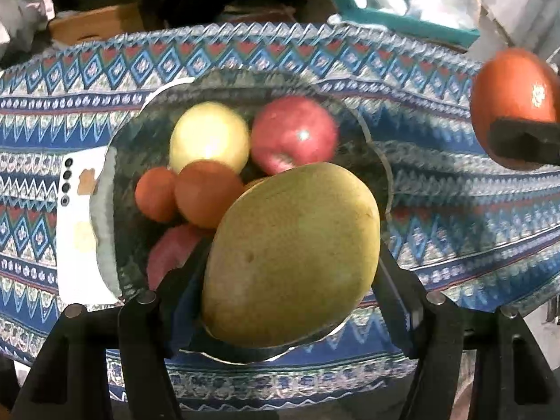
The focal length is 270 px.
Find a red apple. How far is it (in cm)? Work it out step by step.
Pixel: (294, 132)
Endpoints: (250, 142), (335, 121)
Size in the image = sqrt((335 - 250)^2 + (142 - 121)^2) = 88 px
True size: about 6.7 cm
Distance from the camera = focal length * true size / size in the image = 270 * 6.7 / 88 = 20.6 cm
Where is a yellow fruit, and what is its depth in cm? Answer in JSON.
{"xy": [294, 252], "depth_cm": 7.9}
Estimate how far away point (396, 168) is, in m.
0.248
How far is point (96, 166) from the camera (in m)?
0.229
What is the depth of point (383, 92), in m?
0.286
